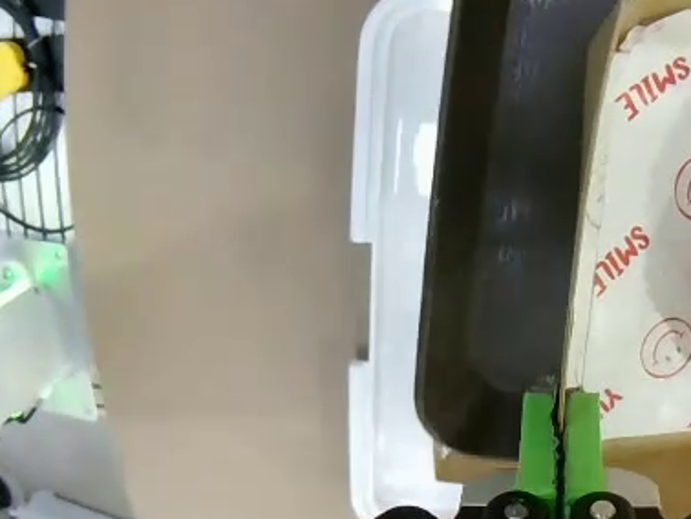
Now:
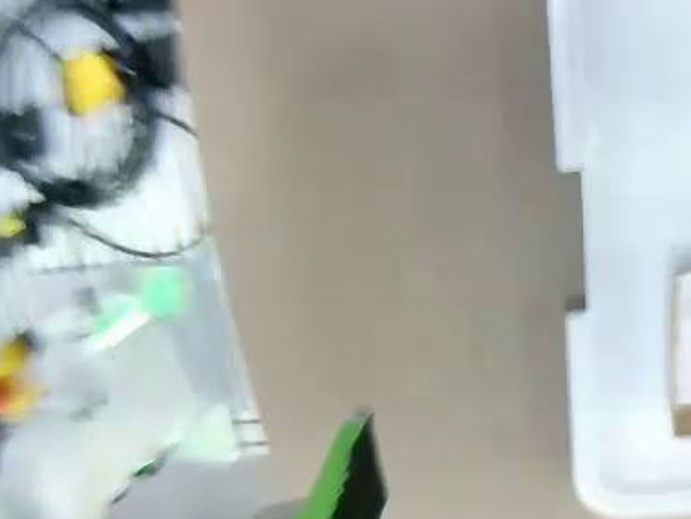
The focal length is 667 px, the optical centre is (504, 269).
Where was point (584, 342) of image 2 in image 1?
[362, 387]
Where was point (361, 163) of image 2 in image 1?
[193, 205]
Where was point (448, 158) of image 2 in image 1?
[264, 213]
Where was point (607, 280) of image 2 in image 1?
[388, 338]
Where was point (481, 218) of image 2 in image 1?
[287, 268]
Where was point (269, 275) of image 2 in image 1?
[116, 282]
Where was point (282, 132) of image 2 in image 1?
[133, 166]
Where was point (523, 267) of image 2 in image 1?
[318, 315]
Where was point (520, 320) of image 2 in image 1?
[313, 357]
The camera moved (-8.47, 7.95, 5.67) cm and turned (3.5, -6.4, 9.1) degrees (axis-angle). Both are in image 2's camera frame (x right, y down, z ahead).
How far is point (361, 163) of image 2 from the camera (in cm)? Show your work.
In image 1: (193, 205)
Lens distortion: too large to triangulate
Depth ≈ 40.8 cm
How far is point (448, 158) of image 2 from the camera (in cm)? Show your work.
In image 1: (264, 213)
Lens distortion: too large to triangulate
Depth ≈ 40.3 cm
